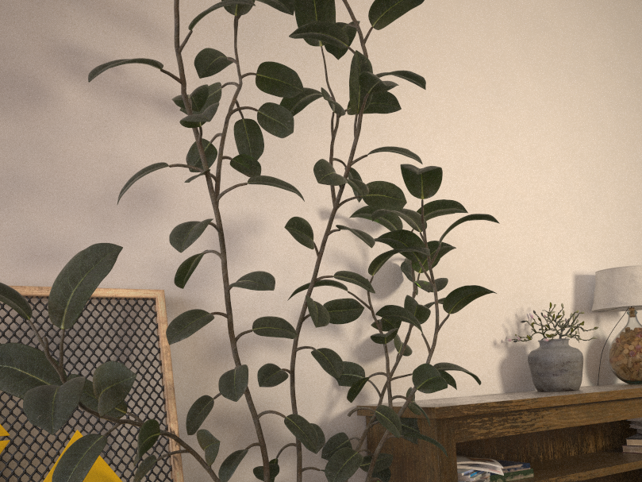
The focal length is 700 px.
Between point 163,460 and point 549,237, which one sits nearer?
point 163,460

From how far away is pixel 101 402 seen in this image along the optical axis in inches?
64.7

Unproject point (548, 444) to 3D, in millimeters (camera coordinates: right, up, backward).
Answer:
(1077, -960, -3256)

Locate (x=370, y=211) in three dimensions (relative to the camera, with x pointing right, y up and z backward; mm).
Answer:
(199, 115, -2790)

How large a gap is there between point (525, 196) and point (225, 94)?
5.46 feet

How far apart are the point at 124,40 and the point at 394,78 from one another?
122 centimetres

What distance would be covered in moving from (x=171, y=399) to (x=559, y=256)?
2.25 meters

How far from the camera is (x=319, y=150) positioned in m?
2.86

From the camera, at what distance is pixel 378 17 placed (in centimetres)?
215

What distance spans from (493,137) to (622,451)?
1676 mm

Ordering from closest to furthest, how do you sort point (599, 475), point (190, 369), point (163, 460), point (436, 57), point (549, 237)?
1. point (163, 460)
2. point (190, 369)
3. point (599, 475)
4. point (436, 57)
5. point (549, 237)

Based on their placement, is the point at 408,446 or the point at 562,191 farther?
the point at 562,191

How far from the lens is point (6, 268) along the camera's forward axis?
6.98 feet

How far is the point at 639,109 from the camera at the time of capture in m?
4.26

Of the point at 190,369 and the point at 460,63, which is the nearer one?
the point at 190,369

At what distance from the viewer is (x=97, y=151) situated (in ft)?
7.71

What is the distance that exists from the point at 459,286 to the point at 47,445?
184 centimetres

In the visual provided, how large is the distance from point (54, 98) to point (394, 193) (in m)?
1.13

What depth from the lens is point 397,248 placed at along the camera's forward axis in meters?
2.33

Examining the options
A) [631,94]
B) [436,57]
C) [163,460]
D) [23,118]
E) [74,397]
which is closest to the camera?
[74,397]

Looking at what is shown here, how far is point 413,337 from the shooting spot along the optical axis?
296cm

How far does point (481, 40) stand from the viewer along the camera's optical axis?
11.6ft

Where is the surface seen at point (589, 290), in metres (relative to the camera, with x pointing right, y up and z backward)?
(1.42, -0.26, -3.69)
